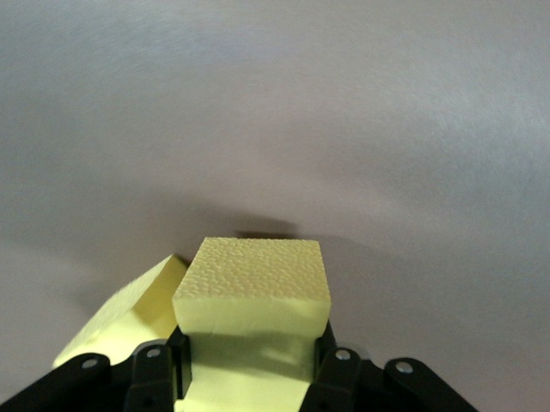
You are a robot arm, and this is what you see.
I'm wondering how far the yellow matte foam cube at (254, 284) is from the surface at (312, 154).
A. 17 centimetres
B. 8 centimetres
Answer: B. 8 centimetres
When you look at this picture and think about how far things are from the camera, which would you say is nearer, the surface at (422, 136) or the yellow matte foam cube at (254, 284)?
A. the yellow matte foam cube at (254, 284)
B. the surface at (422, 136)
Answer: A. the yellow matte foam cube at (254, 284)
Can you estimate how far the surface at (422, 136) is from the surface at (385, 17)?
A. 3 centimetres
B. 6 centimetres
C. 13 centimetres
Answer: B. 6 centimetres
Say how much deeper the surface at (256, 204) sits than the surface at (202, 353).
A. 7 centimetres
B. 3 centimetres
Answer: A. 7 centimetres
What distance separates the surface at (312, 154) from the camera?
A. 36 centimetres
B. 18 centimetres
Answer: B. 18 centimetres
